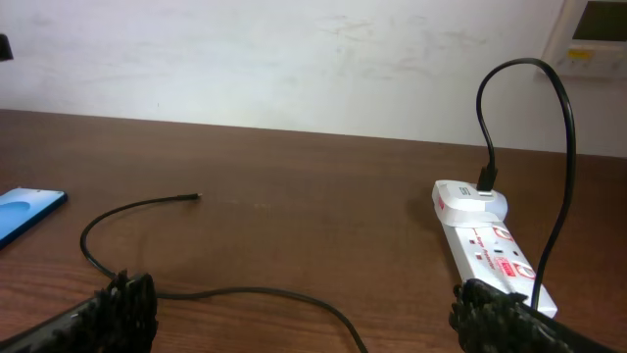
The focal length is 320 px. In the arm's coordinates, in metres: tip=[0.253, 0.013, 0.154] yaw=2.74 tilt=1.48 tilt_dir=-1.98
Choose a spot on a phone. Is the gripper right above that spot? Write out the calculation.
Phone: at (26, 204)
Where the gripper would land: below the image
Offset right in the image ~ -0.337 m
Offset up in the image ~ 0.243 m
Image right, in the arm's axes = (cos(yaw), sin(yaw)) = (cos(2.74), sin(2.74)) = (-0.920, 0.391)
Image up, in the arm's axes = (-sin(yaw), cos(yaw)) = (-0.391, -0.920)
Move = offset right * image right + offset up * image up = -0.337 * (-0.920, 0.391) + 0.243 * (-0.391, -0.920) = (0.215, -0.355) m
New position = tip + move = (0.253, 0.013) + (0.215, -0.355) = (0.468, -0.342) m
Distance to move = sqrt(0.215**2 + (-0.355)**2) = 0.415 m
Lined up (within 0.02 m)? 0.415 >= 0.02, so no
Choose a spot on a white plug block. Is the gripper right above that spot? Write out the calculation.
White plug block: at (488, 256)
Where the gripper would land: below the image
Offset right in the image ~ 0.180 m
Offset up in the image ~ 0.167 m
Image right, in the arm's axes = (cos(yaw), sin(yaw)) = (cos(2.74), sin(2.74)) = (-0.920, 0.391)
Image up, in the arm's axes = (-sin(yaw), cos(yaw)) = (-0.391, -0.920)
Move = offset right * image right + offset up * image up = 0.180 * (-0.920, 0.391) + 0.167 * (-0.391, -0.920) = (-0.231, -0.083) m
New position = tip + move = (0.253, 0.013) + (-0.231, -0.083) = (0.022, -0.070) m
Distance to move = sqrt((-0.231)**2 + (-0.083)**2) = 0.245 m
Lined up (within 0.02 m)? 0.245 >= 0.02, so no
